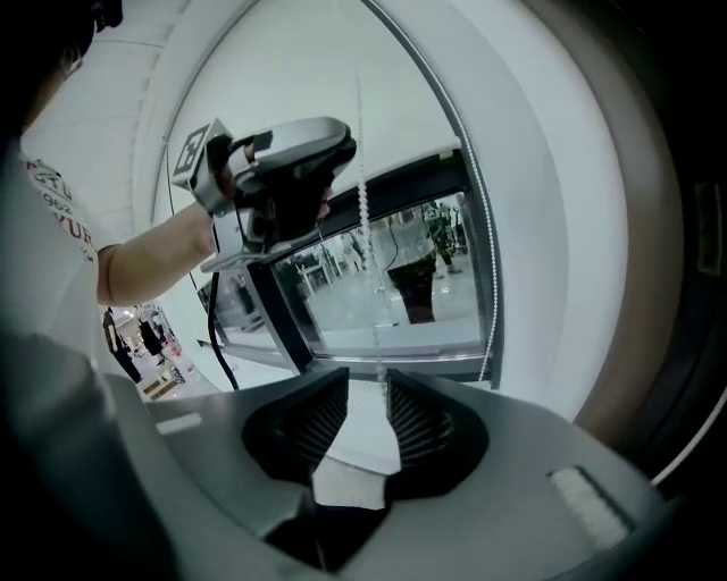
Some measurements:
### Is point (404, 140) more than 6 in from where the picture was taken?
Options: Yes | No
Yes

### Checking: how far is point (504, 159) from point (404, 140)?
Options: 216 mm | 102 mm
216 mm

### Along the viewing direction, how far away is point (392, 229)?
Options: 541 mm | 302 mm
541 mm

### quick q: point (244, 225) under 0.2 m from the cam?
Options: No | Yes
Yes

